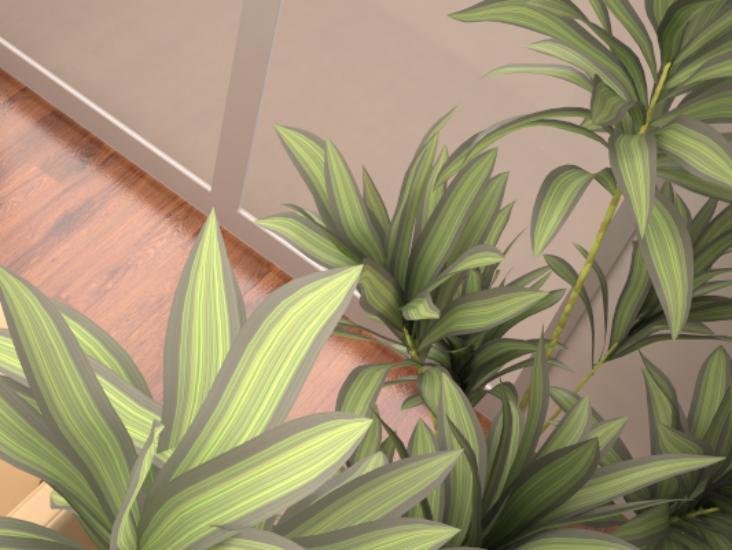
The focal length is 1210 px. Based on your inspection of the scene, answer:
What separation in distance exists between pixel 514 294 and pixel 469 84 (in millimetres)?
1003

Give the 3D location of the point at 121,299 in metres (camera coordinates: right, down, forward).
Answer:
(-0.68, 0.07, 3.34)

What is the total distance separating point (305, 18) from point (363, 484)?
1.96 metres

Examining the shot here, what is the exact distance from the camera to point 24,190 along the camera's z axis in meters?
3.49

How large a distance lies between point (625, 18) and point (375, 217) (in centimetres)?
47

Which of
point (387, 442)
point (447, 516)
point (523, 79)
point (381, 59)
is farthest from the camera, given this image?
point (381, 59)

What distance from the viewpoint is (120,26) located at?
3.28 metres

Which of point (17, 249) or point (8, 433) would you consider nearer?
point (8, 433)

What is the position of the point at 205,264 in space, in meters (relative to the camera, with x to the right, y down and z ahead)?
(-0.14, -0.01, 1.06)

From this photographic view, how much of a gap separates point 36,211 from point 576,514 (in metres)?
2.26

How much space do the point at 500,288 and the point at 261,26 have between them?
1.38m

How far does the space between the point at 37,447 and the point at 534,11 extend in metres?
1.08

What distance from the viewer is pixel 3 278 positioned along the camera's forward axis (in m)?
0.91

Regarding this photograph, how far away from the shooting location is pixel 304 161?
1.86 metres

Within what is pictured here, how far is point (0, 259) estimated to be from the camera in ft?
10.9

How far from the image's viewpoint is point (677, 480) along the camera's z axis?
183cm

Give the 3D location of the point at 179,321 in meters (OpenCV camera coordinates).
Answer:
(-0.16, 0.04, 1.05)

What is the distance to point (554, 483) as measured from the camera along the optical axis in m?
1.55

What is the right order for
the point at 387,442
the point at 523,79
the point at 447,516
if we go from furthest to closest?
1. the point at 523,79
2. the point at 387,442
3. the point at 447,516

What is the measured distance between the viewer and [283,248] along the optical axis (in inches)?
135

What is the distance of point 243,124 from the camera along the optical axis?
3.21 metres

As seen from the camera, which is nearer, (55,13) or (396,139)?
(396,139)

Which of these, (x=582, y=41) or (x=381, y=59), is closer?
(x=582, y=41)
